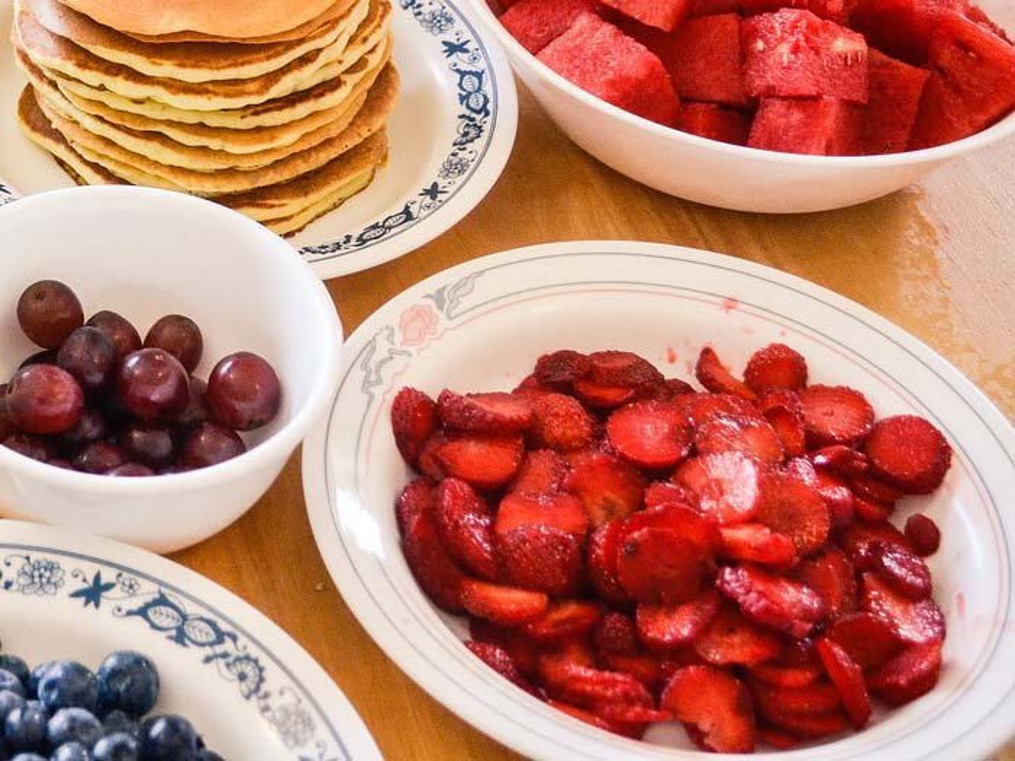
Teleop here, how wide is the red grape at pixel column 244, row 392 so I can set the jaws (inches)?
The physical width of the red grape at pixel column 244, row 392 comes out to 0.8 in.

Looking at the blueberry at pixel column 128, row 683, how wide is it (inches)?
A gripper closing on the blueberry at pixel column 128, row 683 needs an opening of about 0.6 in.

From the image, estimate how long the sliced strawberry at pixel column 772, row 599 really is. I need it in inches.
The longest visible dimension of the sliced strawberry at pixel column 772, row 599 is 1.1 in.

